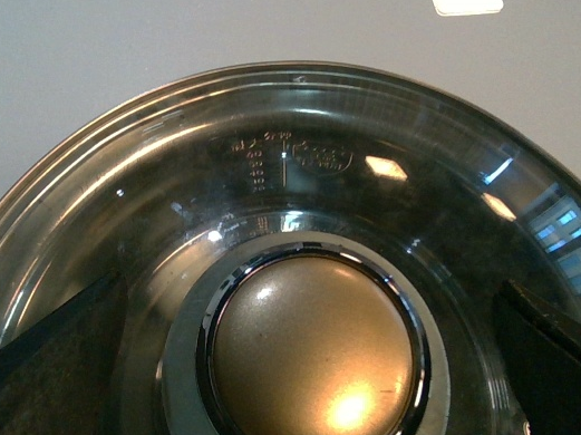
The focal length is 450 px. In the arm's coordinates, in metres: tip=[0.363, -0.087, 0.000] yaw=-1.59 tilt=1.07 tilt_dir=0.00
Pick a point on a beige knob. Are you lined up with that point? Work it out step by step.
Beige knob: at (313, 363)
Going straight down, the gripper lands at: (306, 289)
Gap right in the image ~ 0.000 m
Gap up in the image ~ -0.018 m
Image right, in the arm's axes = (cos(yaw), sin(yaw)) = (cos(-1.59), sin(-1.59)) = (-0.019, -1.000)
Image up, in the arm's axes = (-sin(yaw), cos(yaw)) = (1.000, -0.019)
Move = gap right * image right + gap up * image up = 0.000 * (-0.019, -1.000) + (-0.018) * (1.000, -0.019) = (-0.018, 0.000) m
New position = tip + move = (0.363, -0.087) + (-0.018, 0.000) = (0.345, -0.087) m
Length of the move = sqrt((-0.018)**2 + 0.000**2) = 0.018 m
Lined up (within 0.02 m)? 0.018 < 0.02, so yes
